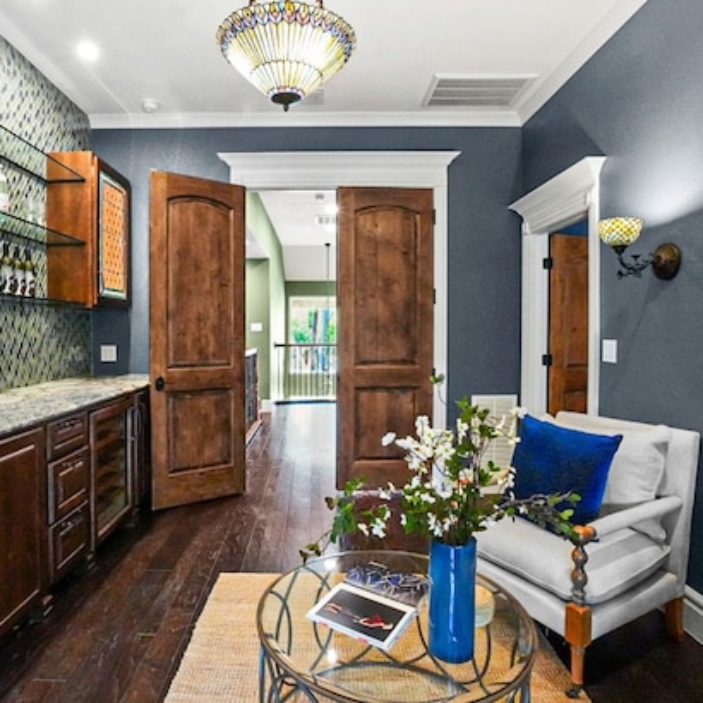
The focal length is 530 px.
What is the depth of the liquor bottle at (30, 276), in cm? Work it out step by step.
Edges: (29, 249), (30, 297)
Real size ≈ 30.0 cm
Size in pixels = √((30 - 29)² + (297 - 249)²) = 48 px
Depth = focal length · real size / size in pixels = 530 · 30.0 / 48 = 331.2 cm
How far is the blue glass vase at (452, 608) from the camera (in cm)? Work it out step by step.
Edges: (452, 545), (452, 664)
Real size ≈ 30.8 cm
Size in pixels = 664 - 545 = 119 px
Depth = focal length · real size / size in pixels = 530 · 30.8 / 119 = 137.2 cm
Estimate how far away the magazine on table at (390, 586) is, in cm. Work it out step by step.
Edges: (346, 572), (426, 594)
Real size ≈ 25.9 cm
Size in pixels = √((426 - 346)² + (594 - 572)²) = 83 px
Depth = focal length · real size / size in pixels = 530 · 25.9 / 83 = 165.4 cm
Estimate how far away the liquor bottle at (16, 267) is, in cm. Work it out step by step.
Edges: (15, 245), (16, 295)
Real size ≈ 29.5 cm
Size in pixels = √((16 - 15)² + (295 - 245)²) = 50 px
Depth = focal length · real size / size in pixels = 530 · 29.5 / 50 = 312.7 cm
